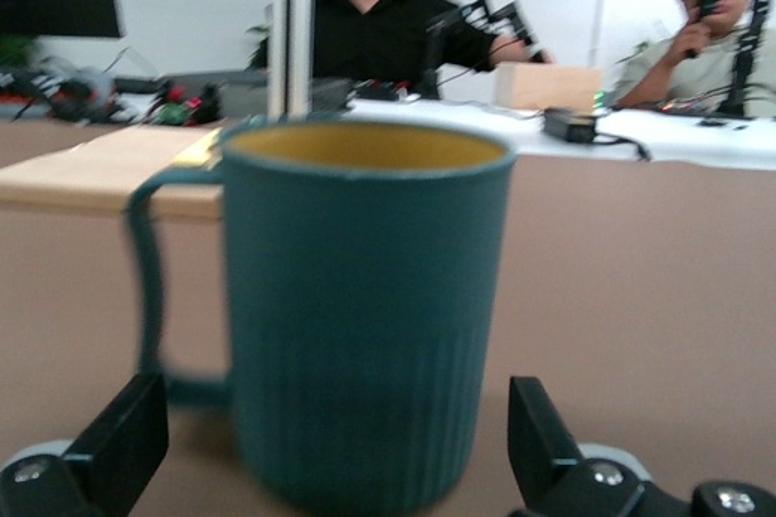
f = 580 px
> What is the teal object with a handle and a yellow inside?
A mug.
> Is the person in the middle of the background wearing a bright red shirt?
No, the shirt is black.
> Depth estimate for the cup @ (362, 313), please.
13.5 cm
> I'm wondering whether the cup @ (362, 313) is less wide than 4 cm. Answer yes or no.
no
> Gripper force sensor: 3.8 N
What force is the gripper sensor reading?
3.8 N
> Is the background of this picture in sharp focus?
No, the background looks soft and blurry.
